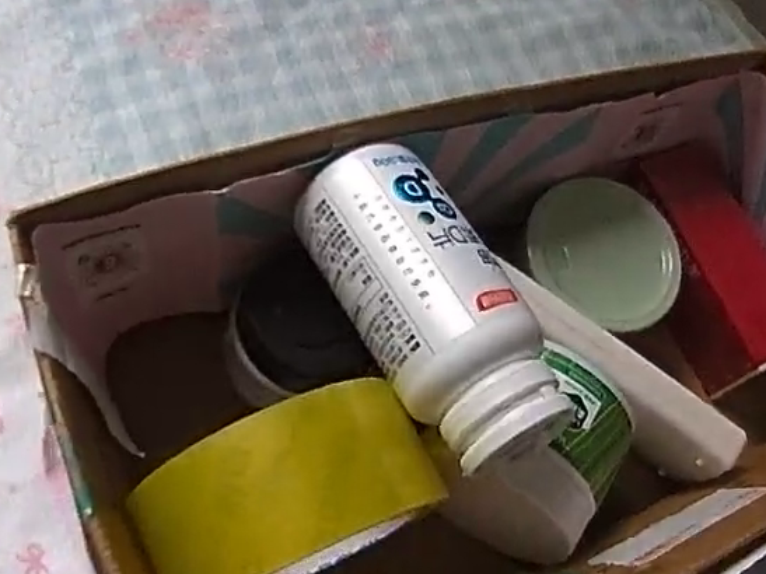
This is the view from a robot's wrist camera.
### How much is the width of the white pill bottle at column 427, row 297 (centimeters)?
4.8 centimeters, roughly.

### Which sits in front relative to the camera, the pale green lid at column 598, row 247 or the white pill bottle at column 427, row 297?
The nearer one is the white pill bottle.

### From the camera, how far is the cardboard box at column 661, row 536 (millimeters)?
Maybe 271 millimeters.

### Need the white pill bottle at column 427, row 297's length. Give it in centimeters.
Maybe 10.9 centimeters.

